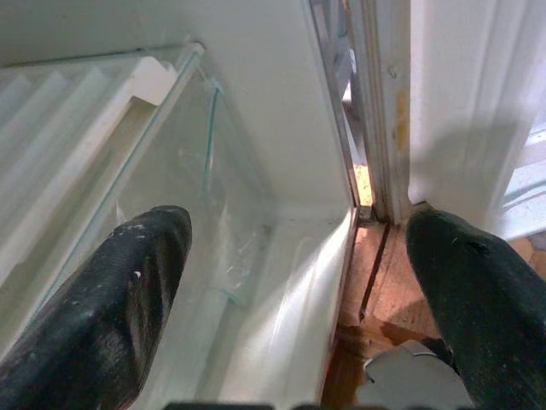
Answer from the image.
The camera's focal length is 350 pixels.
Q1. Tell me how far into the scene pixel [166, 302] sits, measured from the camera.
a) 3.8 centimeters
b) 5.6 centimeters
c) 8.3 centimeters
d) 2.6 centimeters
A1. c

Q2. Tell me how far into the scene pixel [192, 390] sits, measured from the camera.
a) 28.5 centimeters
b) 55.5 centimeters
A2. a

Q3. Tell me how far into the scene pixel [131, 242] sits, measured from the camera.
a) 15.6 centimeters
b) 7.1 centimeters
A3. b

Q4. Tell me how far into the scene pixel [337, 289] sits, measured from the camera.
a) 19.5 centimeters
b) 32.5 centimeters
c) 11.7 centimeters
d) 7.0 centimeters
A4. b

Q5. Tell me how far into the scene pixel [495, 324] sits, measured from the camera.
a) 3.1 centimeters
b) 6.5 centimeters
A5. b

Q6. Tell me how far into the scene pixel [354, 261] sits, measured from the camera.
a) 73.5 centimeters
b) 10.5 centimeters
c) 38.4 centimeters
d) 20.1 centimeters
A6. c

